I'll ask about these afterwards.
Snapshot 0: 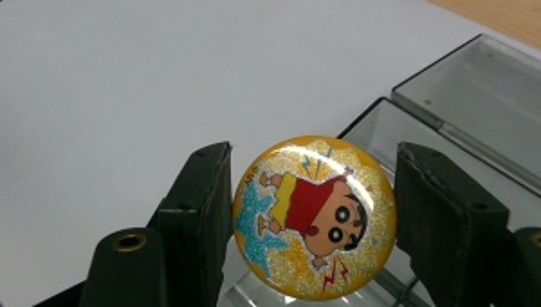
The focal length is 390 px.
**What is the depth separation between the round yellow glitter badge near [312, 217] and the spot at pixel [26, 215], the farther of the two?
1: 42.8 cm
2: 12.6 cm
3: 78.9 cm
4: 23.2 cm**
2

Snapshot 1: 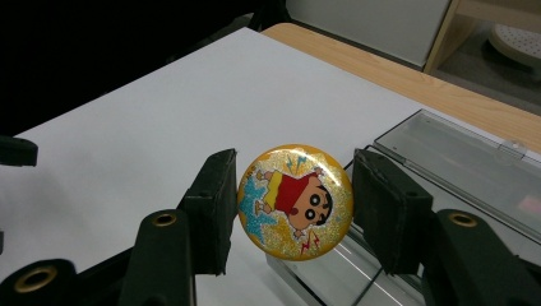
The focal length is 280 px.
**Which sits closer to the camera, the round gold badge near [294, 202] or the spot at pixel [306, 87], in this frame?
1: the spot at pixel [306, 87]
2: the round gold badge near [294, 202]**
2

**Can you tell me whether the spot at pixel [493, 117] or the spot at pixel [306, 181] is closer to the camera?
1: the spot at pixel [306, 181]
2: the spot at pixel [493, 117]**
1

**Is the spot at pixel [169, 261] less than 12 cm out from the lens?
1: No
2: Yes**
2

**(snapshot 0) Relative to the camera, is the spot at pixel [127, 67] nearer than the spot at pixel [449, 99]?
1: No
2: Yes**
1

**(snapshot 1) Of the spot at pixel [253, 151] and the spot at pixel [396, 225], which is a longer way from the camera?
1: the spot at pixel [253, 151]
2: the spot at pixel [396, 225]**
1

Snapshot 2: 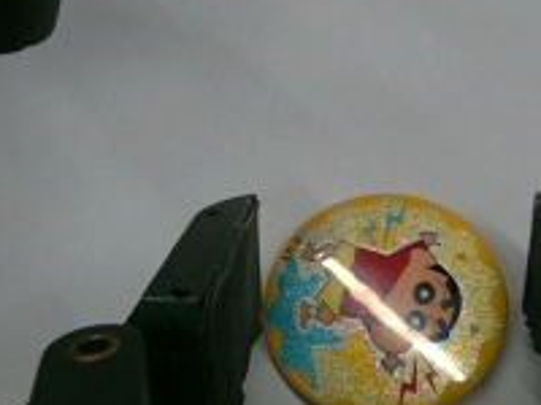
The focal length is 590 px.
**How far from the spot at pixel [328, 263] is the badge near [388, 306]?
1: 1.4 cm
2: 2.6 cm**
1

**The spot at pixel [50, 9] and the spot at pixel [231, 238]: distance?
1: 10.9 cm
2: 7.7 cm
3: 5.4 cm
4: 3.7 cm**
4

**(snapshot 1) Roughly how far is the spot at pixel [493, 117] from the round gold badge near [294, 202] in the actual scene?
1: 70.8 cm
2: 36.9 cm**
2

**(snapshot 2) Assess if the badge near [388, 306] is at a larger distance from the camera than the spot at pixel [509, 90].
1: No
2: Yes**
1

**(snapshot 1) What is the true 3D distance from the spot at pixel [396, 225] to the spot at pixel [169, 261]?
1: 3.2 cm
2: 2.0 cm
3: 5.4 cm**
3

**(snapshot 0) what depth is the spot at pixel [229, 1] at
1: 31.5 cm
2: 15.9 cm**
1

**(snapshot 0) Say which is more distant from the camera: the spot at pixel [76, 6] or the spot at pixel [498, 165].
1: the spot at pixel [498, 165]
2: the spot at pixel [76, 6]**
2

